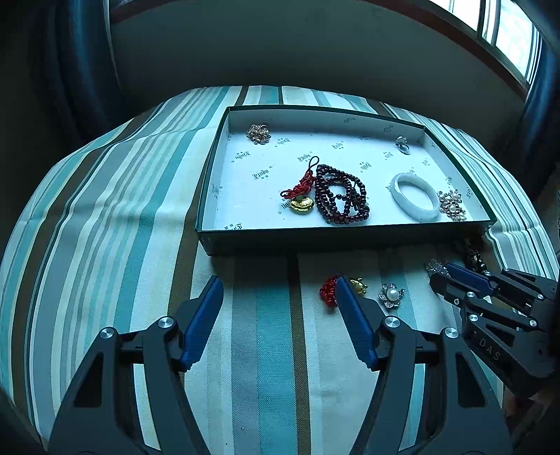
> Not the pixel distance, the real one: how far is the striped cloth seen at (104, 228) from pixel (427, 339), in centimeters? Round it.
28 cm
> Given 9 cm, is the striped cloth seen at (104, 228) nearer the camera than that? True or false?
False
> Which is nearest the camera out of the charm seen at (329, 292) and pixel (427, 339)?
Pixel (427, 339)
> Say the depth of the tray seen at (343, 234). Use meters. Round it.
0.15 m
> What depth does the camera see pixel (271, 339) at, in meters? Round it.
0.13 m
